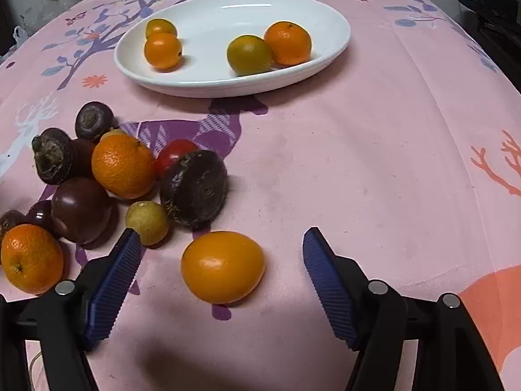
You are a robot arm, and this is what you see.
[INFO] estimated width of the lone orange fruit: 1.5 inches
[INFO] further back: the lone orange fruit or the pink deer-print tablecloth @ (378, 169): The pink deer-print tablecloth
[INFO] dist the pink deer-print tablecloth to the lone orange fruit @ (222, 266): 4.6 inches
